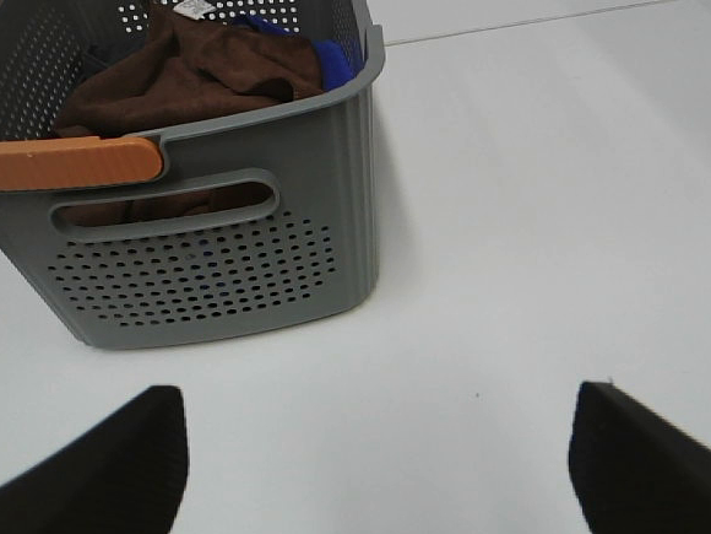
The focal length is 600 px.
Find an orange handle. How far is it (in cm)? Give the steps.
Pixel: (81, 162)
Opposite edges: (73, 139), (76, 186)
Size in the image = √((76 − 73)² + (186 − 139)²) = 47 px
Actual size ≈ 2.4 cm
Distance from the camera = focal length × actual size / size in the image = 600 × 2.4 / 47 = 30.6 cm
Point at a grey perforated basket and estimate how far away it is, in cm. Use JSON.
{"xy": [286, 260], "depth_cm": 38.8}
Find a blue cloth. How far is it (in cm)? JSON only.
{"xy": [335, 66], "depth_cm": 55.2}
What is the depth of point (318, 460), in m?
0.382
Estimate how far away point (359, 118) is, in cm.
32.8
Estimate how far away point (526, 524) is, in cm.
35.0
